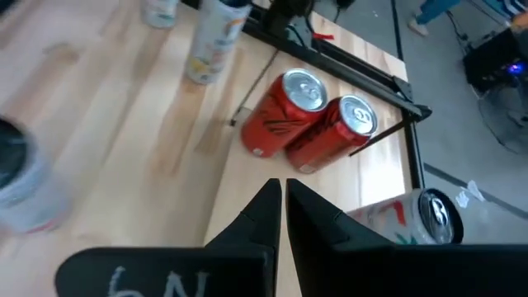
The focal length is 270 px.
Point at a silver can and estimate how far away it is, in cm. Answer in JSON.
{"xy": [223, 17], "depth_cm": 32.3}
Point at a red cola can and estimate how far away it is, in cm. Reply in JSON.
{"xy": [294, 101], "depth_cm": 27.0}
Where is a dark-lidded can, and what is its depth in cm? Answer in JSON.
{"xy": [417, 219], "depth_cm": 23.3}
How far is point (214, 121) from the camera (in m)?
0.42
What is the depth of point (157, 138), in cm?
36.9
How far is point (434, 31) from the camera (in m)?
3.13
